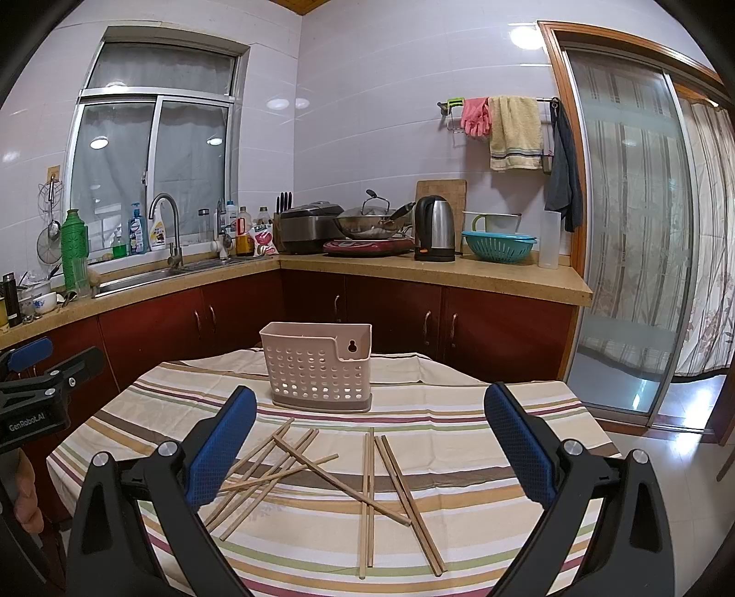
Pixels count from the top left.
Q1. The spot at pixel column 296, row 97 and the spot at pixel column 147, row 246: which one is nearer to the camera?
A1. The spot at pixel column 147, row 246.

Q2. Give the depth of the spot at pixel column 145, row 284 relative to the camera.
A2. 28.2 inches.

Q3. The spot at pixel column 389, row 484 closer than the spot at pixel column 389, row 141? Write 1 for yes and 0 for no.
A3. 1

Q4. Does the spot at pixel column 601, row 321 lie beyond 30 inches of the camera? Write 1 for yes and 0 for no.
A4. 1

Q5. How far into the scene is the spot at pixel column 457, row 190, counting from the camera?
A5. 46.2 inches.

